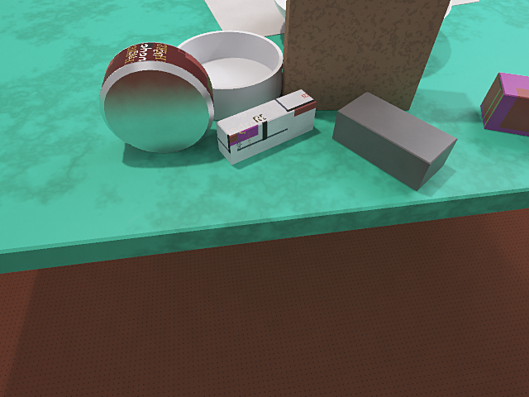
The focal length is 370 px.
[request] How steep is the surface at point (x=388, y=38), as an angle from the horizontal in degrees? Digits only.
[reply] 90
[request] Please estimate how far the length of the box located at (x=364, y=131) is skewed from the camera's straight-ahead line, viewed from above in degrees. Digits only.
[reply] 44
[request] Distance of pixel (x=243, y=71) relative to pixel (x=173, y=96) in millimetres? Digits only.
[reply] 142
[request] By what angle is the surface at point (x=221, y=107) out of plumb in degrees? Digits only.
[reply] 0
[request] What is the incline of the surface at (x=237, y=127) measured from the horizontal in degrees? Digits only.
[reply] 1
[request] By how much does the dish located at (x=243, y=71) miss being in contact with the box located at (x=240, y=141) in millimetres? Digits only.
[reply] 24
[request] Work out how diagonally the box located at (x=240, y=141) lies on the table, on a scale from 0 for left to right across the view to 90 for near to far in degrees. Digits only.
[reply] 33
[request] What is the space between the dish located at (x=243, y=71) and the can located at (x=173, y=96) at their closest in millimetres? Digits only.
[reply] 11
